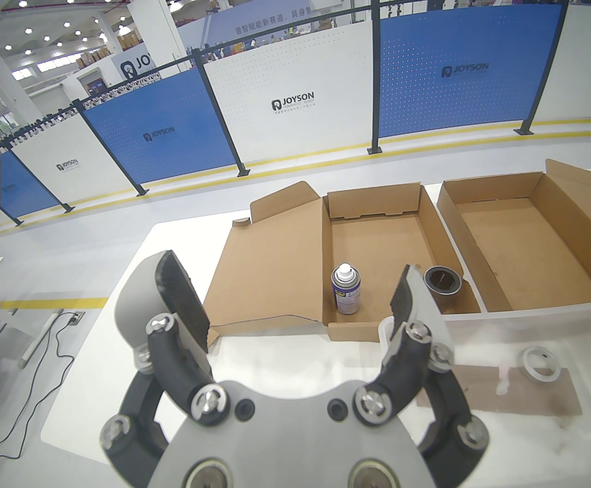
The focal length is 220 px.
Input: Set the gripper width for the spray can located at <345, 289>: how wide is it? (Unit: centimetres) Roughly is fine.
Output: Side to side, the width of the spray can located at <345, 289> is about 4cm.
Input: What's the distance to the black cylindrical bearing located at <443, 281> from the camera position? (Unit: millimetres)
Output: The depth of the black cylindrical bearing located at <443, 281> is 330mm.
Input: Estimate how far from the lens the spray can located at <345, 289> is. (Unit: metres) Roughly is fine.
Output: In camera coordinates, the spray can located at <345, 289> has a depth of 0.33m.
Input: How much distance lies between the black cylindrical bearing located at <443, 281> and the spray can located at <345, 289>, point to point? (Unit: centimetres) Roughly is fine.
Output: The black cylindrical bearing located at <443, 281> and the spray can located at <345, 289> are 15cm apart.
